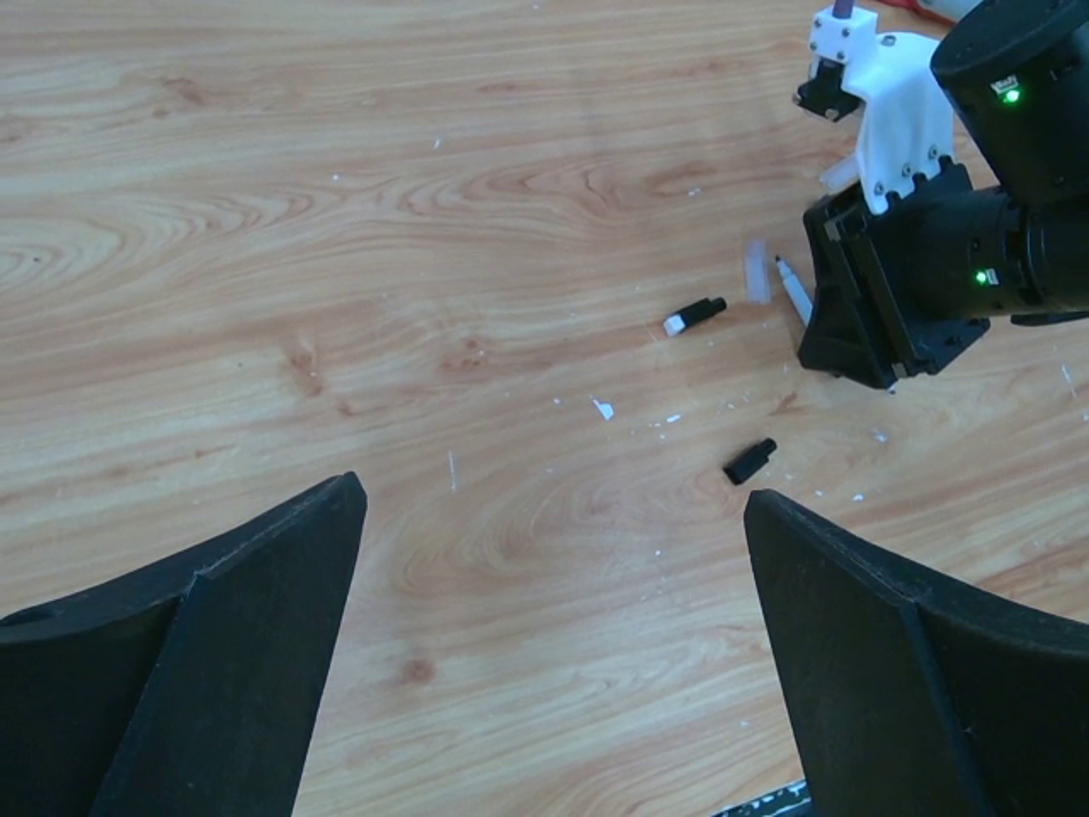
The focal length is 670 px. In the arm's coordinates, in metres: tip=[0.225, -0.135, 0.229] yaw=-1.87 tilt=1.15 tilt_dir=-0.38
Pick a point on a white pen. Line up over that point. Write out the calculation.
White pen: at (792, 285)
Where the gripper would land: (481, 554)
Gap right in the picture ≈ 0.186 m
Gap up in the picture ≈ 0.173 m
Picture right, in the arm's axes = (cos(yaw), sin(yaw)) = (cos(-1.87), sin(-1.87)) = (-0.295, -0.956)
Picture up, in the arm's axes = (-sin(yaw), cos(yaw)) = (0.956, -0.295)
Move = gap right × picture right + gap up × picture up = 0.186 × (-0.295, -0.956) + 0.173 × (0.956, -0.295) = (0.111, -0.229) m
Goal = tip + move = (0.225, -0.135) + (0.111, -0.229) = (0.336, -0.364) m
Distance to move = √(0.111² + (-0.229)²) = 0.254 m
Lined up to begin with (within 0.02 m)? 0.254 ≥ 0.02, so no
